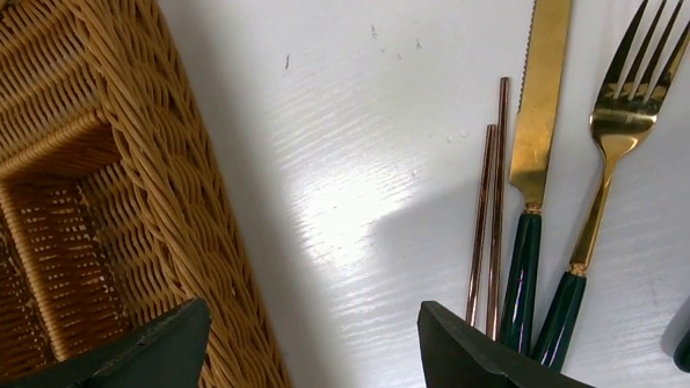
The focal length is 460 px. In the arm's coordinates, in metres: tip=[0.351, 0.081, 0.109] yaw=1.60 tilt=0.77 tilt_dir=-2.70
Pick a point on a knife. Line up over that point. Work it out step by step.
Knife: at (552, 12)
Where the gripper would land: (385, 259)
Offset right in the picture ≈ 0.069 m
Offset up in the picture ≈ 0.111 m
Picture right, in the arm's axes = (cos(yaw), sin(yaw)) = (cos(1.60), sin(1.60)) = (-0.029, 1.000)
Picture up, in the arm's axes = (-sin(yaw), cos(yaw)) = (-1.000, -0.029)
Move = offset right × picture right + offset up × picture up = 0.069 × (-0.029, 1.000) + 0.111 × (-1.000, -0.029) = (-0.113, 0.066) m
New position = tip + move = (0.351, 0.081) + (-0.113, 0.066) = (0.238, 0.147) m
Distance to move = √((-0.113)² + 0.066²) = 0.131 m
Already lined up (within 0.02 m)? 0.131 ≥ 0.02, so no
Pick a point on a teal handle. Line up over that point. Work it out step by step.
Teal handle: at (516, 330)
Where the gripper would land: (385, 259)
Offset right in the picture ≈ 0.065 m
Offset up in the picture ≈ -0.028 m
Picture right, in the arm's axes = (cos(yaw), sin(yaw)) = (cos(1.60), sin(1.60)) = (-0.029, 1.000)
Picture up, in the arm's axes = (-sin(yaw), cos(yaw)) = (-1.000, -0.029)
Move = offset right × picture right + offset up × picture up = 0.065 × (-0.029, 1.000) + (-0.028) × (-1.000, -0.029) = (0.026, 0.066) m
New position = tip + move = (0.351, 0.081) + (0.026, 0.066) = (0.377, 0.147) m
Distance to move = √(0.026² + 0.066²) = 0.071 m
Already lined up (within 0.02 m)? 0.071 ≥ 0.02, so no
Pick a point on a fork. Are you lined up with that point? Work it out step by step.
Fork: at (626, 109)
Where the gripper would land: (385, 259)
Offset right in the picture ≈ 0.100 m
Offset up in the picture ≈ 0.071 m
Picture right, in the arm's axes = (cos(yaw), sin(yaw)) = (cos(1.60), sin(1.60)) = (-0.029, 1.000)
Picture up, in the arm's axes = (-sin(yaw), cos(yaw)) = (-1.000, -0.029)
Move = offset right × picture right + offset up × picture up = 0.100 × (-0.029, 1.000) + 0.071 × (-1.000, -0.029) = (-0.074, 0.098) m
New position = tip + move = (0.351, 0.081) + (-0.074, 0.098) = (0.277, 0.179) m
Distance to move = √((-0.074)² + 0.098²) = 0.123 m
Lined up (within 0.02 m)? 0.123 ≥ 0.02, so no
